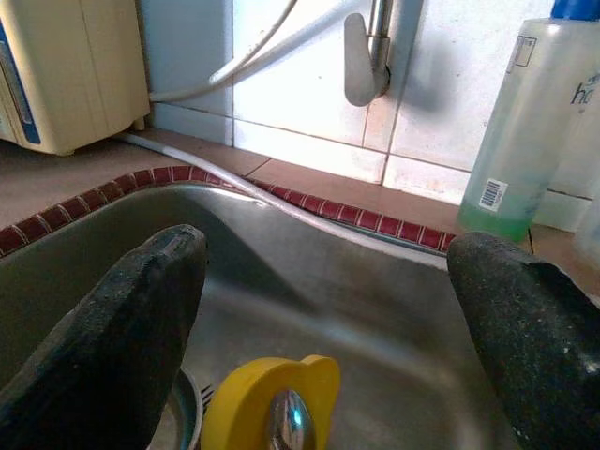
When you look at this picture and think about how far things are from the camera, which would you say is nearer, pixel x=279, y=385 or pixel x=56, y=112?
Pixel x=279, y=385
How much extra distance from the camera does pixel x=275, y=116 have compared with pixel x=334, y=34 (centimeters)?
Around 6.6 centimetres
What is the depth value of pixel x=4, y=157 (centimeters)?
Around 39.4 centimetres
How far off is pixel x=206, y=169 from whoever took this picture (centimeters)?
Around 40.5 centimetres
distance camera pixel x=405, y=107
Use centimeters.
Around 37.4 centimetres
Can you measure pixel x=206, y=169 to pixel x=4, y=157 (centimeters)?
Around 21.1 centimetres
